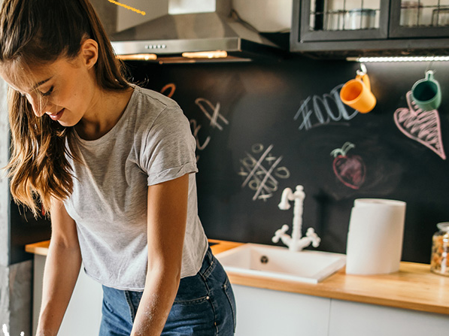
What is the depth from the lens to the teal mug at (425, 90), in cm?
233.8
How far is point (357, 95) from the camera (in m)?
2.438
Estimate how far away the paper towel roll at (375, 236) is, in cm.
228.7
